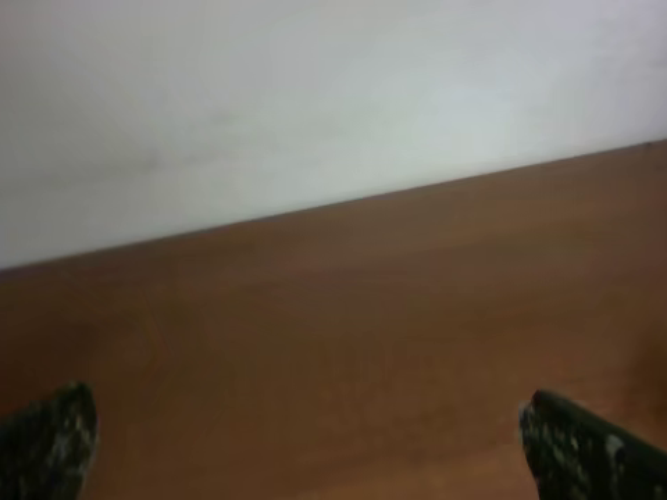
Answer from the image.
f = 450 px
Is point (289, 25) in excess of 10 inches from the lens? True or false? true
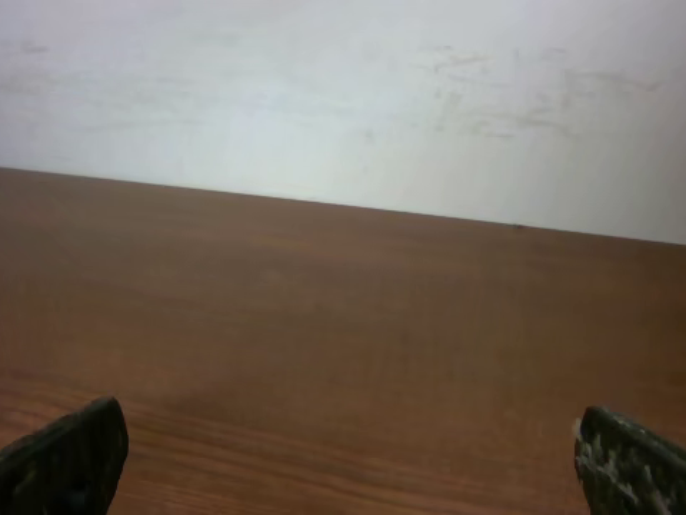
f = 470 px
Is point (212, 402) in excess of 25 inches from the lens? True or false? false
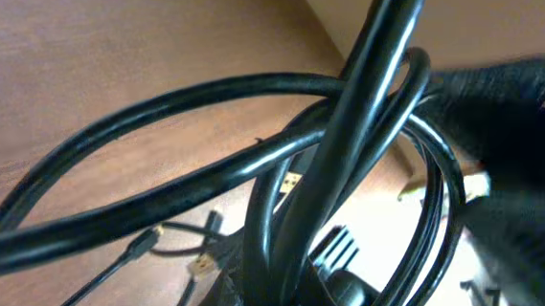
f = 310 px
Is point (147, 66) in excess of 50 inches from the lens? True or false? false
